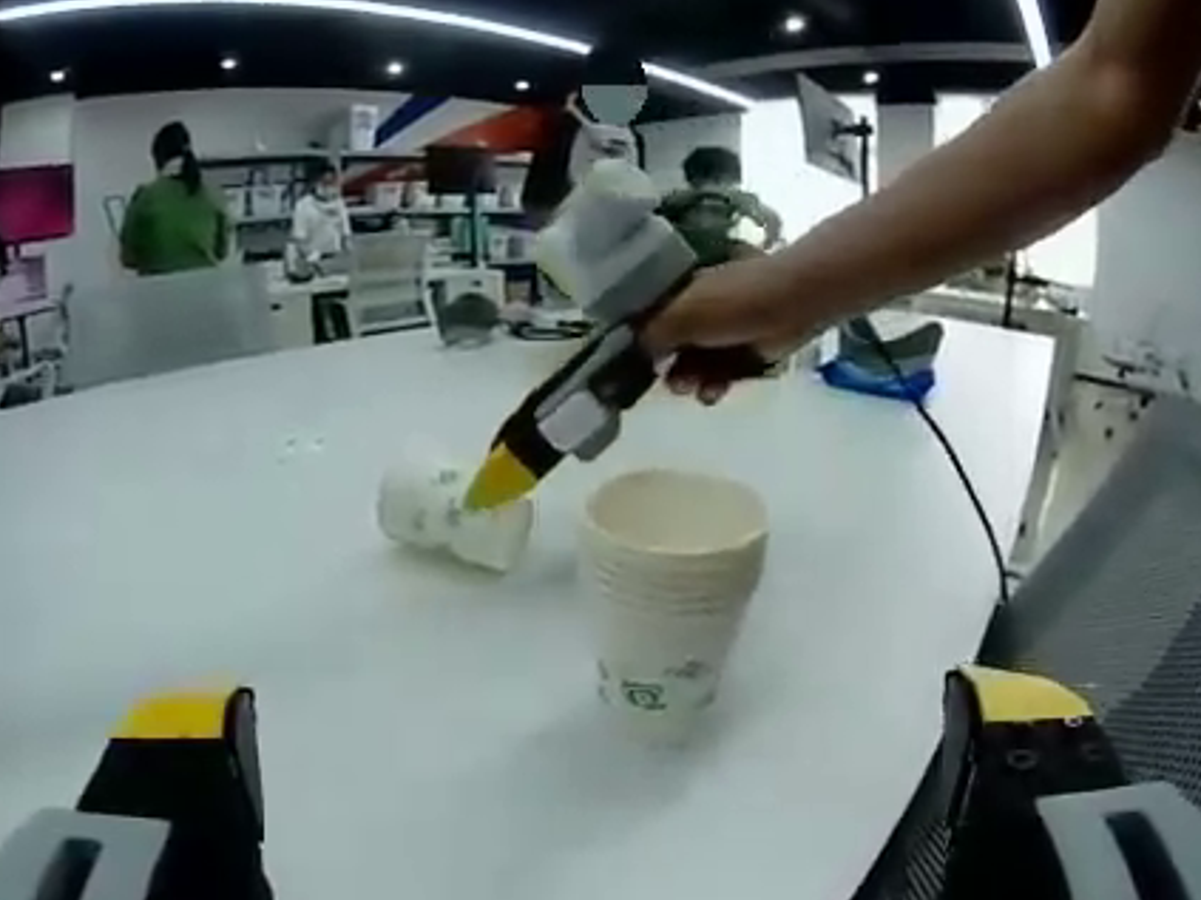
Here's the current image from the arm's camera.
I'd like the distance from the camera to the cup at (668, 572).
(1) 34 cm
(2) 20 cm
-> (2)
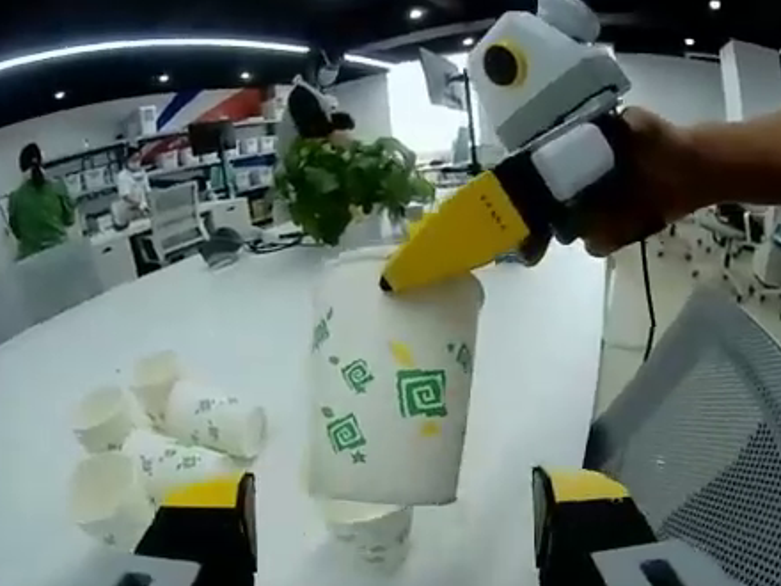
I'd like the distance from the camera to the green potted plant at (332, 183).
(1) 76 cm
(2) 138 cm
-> (1)
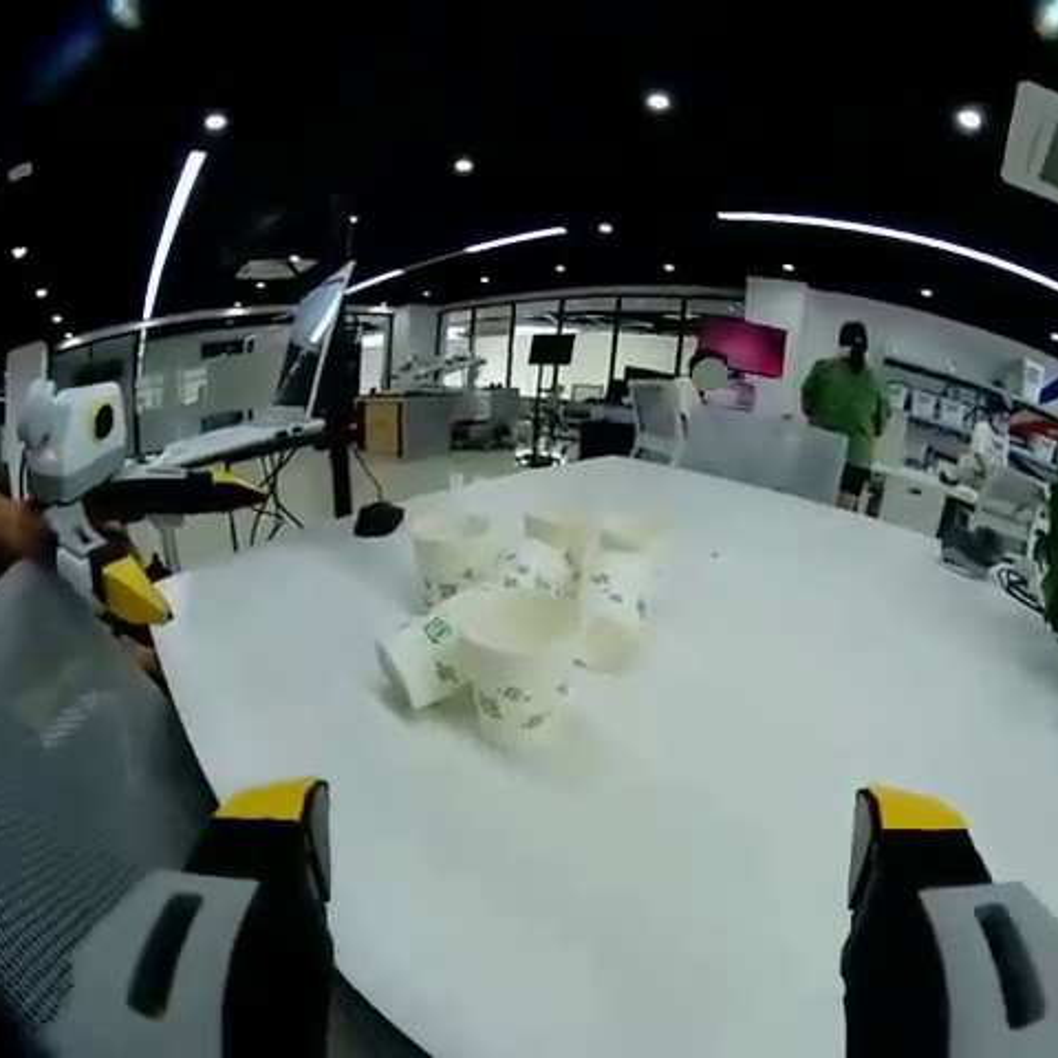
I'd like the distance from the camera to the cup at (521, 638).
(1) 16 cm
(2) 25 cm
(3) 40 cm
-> (2)
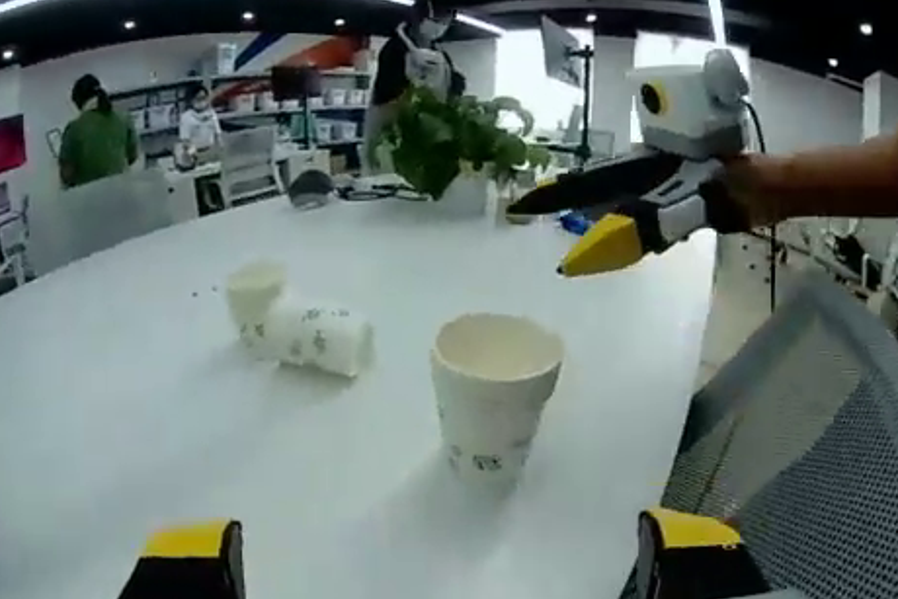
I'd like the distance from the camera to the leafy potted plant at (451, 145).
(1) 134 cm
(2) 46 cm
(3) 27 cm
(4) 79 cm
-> (4)
